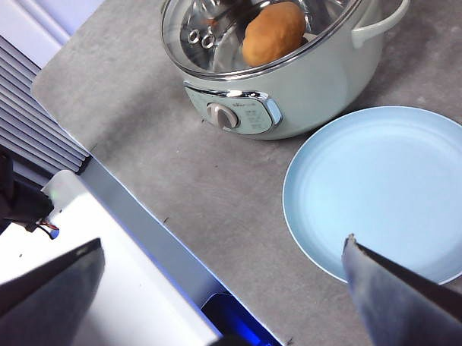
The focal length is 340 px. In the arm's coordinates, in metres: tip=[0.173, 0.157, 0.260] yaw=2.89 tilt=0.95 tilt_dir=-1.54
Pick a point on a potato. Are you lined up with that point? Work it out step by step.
Potato: pixel (273, 34)
Where the gripper would land if lowered straight down: (312, 329)
Offset right in the image ≈ 0.007 m, ignoring height (the point only appears left of the landing spot because of the viewpoint)
Offset up in the image ≈ 0.292 m
Image right, in the arm's axes = (cos(yaw), sin(yaw)) = (cos(2.89), sin(2.89)) = (-0.969, 0.249)
Image up, in the arm's axes = (-sin(yaw), cos(yaw)) = (-0.249, -0.969)
Move = offset right * image right + offset up * image up = 0.007 * (-0.969, 0.249) + 0.292 * (-0.249, -0.969) = (-0.079, -0.281) m
Goal = tip + move = (0.173, 0.157) + (-0.079, -0.281) = (0.094, -0.124) m
Length of the move = sqrt((-0.079)^2 + (-0.281)^2) = 0.292 m
Lined up (within 0.02 m)? 0.292 >= 0.02, so no
